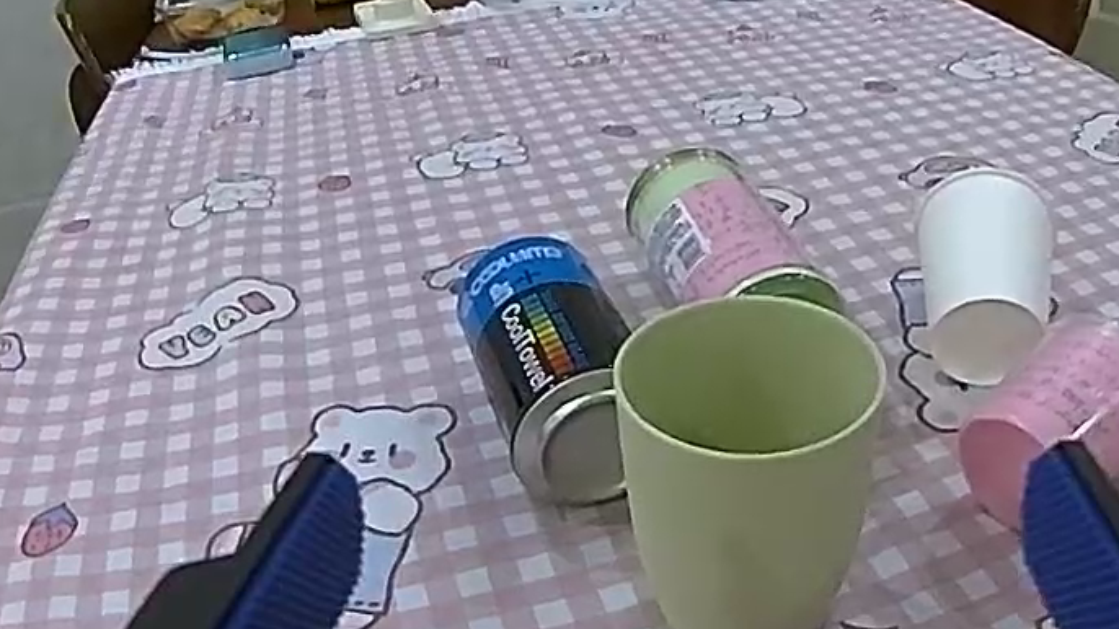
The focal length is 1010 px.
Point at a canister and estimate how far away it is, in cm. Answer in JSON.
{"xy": [725, 235], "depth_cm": 43.8}
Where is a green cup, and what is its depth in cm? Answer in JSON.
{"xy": [749, 471], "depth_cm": 25.8}
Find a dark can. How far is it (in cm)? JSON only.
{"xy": [553, 365], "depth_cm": 36.0}
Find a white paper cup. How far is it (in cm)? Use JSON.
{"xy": [982, 272], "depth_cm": 42.6}
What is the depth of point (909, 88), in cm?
76.5
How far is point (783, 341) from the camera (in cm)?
32.0
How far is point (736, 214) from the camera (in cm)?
45.3
